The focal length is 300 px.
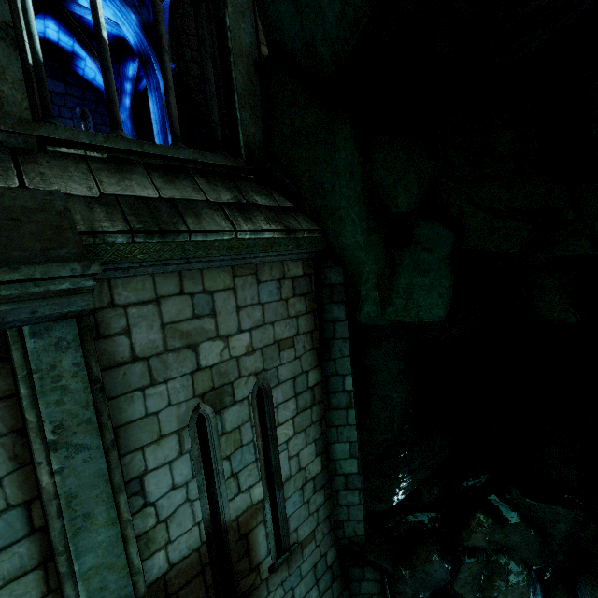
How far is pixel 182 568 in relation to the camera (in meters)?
3.79

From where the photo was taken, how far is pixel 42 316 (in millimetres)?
2316

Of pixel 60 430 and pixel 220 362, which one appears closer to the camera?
pixel 60 430

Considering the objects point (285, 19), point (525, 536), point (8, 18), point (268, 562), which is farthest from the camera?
point (525, 536)

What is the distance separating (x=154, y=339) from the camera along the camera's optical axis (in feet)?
11.5

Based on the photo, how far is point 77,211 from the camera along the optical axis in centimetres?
293

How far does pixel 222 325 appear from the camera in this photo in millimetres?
4098

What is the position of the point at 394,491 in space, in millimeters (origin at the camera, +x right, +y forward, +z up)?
(3050, 9523, -6146)

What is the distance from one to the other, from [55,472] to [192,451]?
1.61m

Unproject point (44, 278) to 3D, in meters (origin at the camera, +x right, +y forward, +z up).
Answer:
(-1.83, 2.14, 0.14)

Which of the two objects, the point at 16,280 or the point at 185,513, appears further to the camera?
the point at 185,513

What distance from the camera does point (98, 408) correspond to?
263cm

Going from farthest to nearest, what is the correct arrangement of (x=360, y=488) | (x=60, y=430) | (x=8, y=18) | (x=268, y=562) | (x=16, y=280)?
(x=360, y=488) > (x=268, y=562) > (x=8, y=18) > (x=60, y=430) > (x=16, y=280)

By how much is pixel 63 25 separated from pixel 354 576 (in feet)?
47.0

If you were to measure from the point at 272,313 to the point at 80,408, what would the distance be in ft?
8.75

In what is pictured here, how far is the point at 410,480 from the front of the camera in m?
9.80

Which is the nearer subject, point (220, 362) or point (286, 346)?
point (220, 362)

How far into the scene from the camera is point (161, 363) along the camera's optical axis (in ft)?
11.7

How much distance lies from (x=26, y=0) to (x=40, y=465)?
4947 mm

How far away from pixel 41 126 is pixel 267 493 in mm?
5625

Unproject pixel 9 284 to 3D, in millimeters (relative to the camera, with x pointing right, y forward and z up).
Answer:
(-1963, 2029, 98)

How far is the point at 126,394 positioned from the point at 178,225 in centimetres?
199

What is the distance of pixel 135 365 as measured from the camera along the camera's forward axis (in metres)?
3.36
